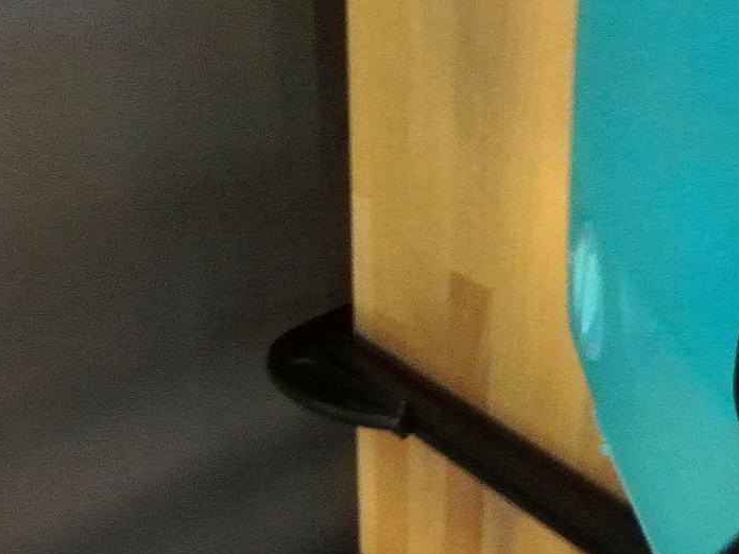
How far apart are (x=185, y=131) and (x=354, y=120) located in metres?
0.159

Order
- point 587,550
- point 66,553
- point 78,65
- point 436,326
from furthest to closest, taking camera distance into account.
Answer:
1. point 66,553
2. point 78,65
3. point 436,326
4. point 587,550

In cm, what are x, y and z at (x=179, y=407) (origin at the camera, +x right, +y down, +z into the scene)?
(-11.9, 8.2, 72.1)

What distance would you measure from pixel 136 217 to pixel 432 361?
0.696 feet

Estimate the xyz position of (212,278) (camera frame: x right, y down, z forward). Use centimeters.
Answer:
(-9.7, 0.1, 70.5)

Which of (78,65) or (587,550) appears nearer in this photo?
(587,550)

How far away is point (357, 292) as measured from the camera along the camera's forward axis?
1.912ft

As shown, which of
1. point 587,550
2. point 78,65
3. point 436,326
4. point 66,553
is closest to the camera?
point 587,550

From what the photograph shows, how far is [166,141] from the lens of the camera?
2.145 feet

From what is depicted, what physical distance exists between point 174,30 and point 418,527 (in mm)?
308

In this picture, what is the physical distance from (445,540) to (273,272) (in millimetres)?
223

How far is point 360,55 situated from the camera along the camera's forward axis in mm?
517

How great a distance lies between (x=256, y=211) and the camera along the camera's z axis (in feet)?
2.322

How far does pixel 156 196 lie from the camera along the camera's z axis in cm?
66.3

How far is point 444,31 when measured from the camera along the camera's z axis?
0.466 m

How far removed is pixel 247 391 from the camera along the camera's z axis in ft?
2.462

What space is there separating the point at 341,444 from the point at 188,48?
12.44 inches

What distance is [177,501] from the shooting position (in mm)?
744

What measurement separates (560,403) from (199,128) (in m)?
0.293

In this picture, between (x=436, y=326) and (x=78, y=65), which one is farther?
(x=78, y=65)

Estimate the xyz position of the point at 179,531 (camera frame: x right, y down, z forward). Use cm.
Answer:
(-12.3, 16.7, 75.1)

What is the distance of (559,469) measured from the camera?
0.491 metres
